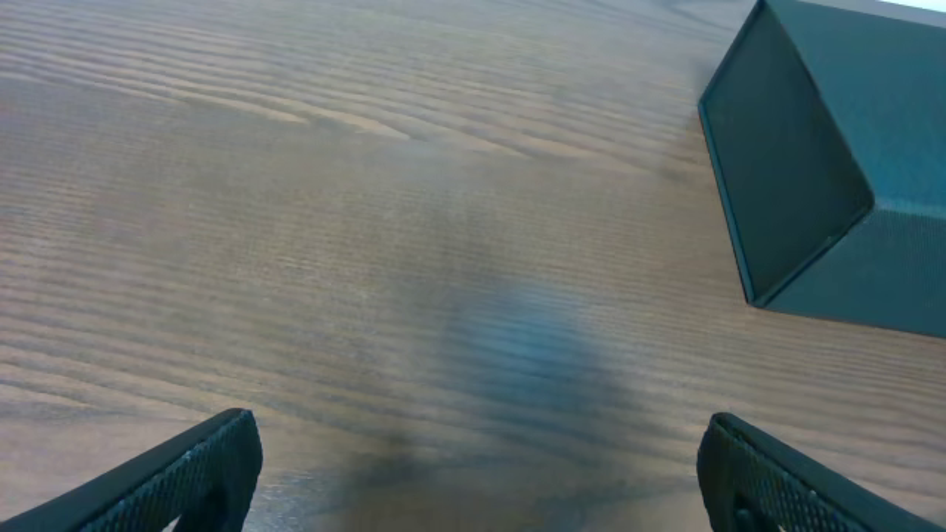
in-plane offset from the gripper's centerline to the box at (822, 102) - 6.4 in right, then 1.7 in up
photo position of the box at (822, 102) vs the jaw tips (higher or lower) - higher
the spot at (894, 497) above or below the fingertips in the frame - below
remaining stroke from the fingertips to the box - 6.5 in
